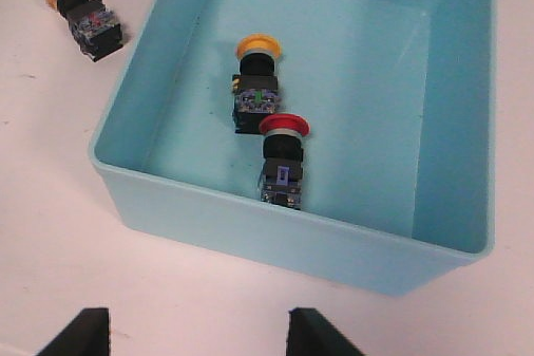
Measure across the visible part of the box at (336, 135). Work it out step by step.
Actual span: about 24.5 cm
Opposite edges: (96, 133), (492, 137)
Span in pixels = sqrt((492 - 96)^2 + (137 - 133)^2) = 396 px
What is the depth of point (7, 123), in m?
0.436
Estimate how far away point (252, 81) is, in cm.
42.4
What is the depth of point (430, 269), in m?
0.320
